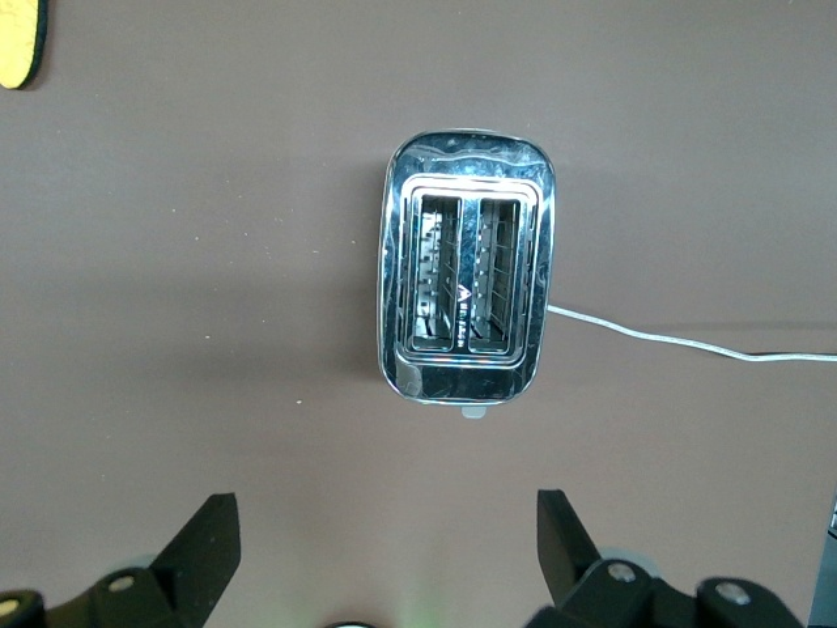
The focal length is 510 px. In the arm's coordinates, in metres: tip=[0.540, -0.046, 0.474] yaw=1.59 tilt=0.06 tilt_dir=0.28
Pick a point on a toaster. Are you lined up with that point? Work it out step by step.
Toaster: at (464, 295)
Where the gripper would land: (401, 325)
Gap right in the image ~ 0.059 m
Gap up in the image ~ 0.027 m
Image right, in the arm's axes = (cos(yaw), sin(yaw)) = (cos(1.59), sin(1.59)) = (-0.019, 1.000)
Image up, in the arm's axes = (-sin(yaw), cos(yaw)) = (-1.000, -0.019)
Move = gap right * image right + gap up * image up = 0.059 * (-0.019, 1.000) + 0.027 * (-1.000, -0.019) = (-0.028, 0.058) m
Target = tip + move = (0.540, -0.046) + (-0.028, 0.058) = (0.512, 0.012) m
Distance to move = sqrt((-0.028)**2 + 0.058**2) = 0.064 m
Lined up (within 0.02 m)? 0.064 >= 0.02, so no
